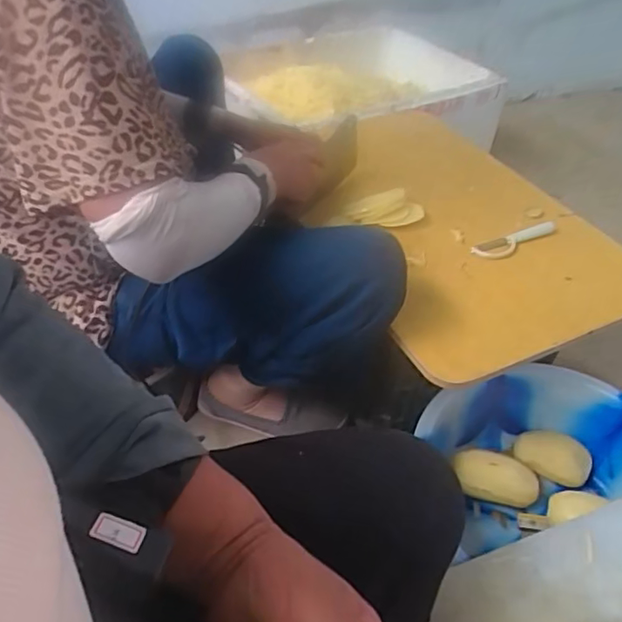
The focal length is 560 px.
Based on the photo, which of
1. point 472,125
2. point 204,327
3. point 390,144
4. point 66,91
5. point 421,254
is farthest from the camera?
point 472,125

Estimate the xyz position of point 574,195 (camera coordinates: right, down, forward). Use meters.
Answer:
(0.765, -0.335, 1.633)

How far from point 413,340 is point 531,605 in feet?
0.982

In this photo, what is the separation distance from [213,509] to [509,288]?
539 millimetres

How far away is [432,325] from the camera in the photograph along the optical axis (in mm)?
678

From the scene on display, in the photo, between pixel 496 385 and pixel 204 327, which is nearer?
pixel 204 327

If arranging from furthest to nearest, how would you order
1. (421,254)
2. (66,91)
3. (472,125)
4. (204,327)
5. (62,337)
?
(472,125)
(421,254)
(204,327)
(66,91)
(62,337)

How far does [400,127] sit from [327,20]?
577 mm

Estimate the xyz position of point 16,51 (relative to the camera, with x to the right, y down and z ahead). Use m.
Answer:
(-0.223, -0.196, 0.426)

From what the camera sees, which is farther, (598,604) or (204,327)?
(204,327)

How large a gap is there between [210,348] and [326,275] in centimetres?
16.4

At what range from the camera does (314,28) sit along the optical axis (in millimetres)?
1434

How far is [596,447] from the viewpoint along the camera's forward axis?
842 mm

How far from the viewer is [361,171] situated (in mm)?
926

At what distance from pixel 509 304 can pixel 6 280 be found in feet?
1.889

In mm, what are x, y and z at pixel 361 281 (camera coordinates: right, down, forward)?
(54, -31, 592)

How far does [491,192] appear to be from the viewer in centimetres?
90.3

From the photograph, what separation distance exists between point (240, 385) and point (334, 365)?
0.207 meters

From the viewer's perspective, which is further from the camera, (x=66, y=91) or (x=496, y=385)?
(x=496, y=385)

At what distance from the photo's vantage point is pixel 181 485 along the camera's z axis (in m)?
0.305

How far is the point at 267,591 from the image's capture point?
0.288m

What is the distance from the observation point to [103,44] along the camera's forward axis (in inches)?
17.24

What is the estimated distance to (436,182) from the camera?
91.9 cm
